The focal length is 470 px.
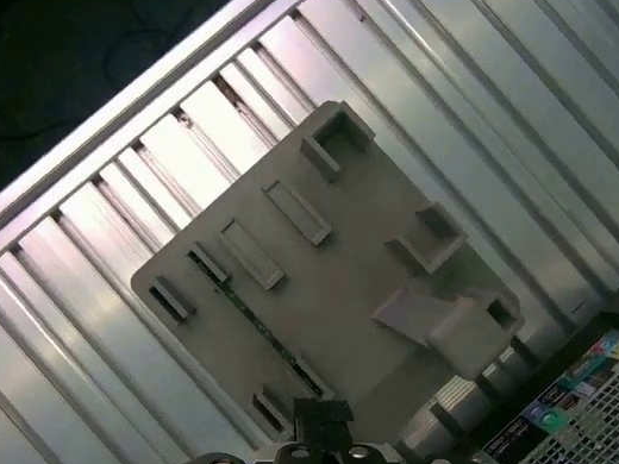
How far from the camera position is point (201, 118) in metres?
0.356

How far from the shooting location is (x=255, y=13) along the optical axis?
366mm

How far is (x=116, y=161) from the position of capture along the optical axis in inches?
13.83

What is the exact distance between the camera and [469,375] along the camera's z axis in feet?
0.708

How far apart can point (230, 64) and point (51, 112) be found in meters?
0.968

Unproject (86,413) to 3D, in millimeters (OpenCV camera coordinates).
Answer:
(-165, 135, 339)

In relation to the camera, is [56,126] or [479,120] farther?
[56,126]

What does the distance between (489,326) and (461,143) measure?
19.2 centimetres

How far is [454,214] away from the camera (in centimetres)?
36.7

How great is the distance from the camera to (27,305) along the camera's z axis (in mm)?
341

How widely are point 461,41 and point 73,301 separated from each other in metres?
0.359

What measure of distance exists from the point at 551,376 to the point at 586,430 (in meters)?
0.059

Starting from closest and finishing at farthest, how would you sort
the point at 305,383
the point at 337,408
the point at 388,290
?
the point at 337,408 → the point at 305,383 → the point at 388,290

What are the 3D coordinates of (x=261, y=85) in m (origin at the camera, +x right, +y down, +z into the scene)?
(-0.037, -0.113, 0.362)

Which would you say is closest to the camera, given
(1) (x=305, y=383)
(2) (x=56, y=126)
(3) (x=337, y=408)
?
(3) (x=337, y=408)

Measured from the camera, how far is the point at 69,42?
114.1 cm

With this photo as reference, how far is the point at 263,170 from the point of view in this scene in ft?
1.148

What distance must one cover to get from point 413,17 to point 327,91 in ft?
0.298

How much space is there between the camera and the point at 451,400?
1.177ft

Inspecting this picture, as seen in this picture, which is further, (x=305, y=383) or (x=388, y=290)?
(x=388, y=290)

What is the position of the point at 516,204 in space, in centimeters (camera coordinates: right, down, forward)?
(15.9, -2.2, 37.0)

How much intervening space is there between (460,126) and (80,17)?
44.55 inches

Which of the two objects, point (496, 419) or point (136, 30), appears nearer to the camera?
point (496, 419)
